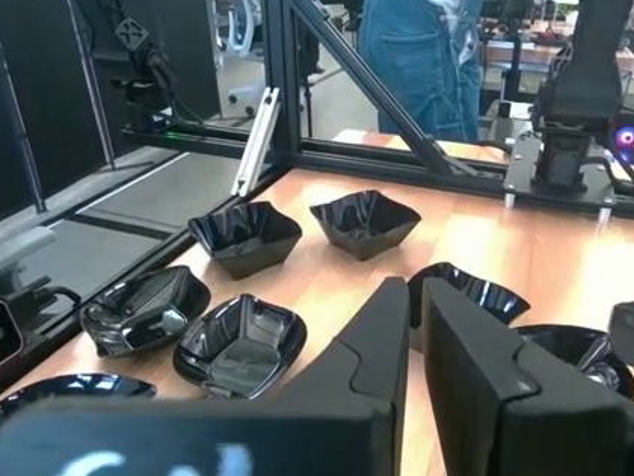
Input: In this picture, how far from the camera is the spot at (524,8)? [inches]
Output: 65.0 inches
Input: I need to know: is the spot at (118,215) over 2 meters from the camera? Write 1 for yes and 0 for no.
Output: 1
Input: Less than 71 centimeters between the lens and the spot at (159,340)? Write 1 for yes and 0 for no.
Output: 1
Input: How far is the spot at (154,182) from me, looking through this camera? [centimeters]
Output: 278.5 centimeters
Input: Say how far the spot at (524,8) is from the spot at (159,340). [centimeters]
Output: 179.2 centimeters
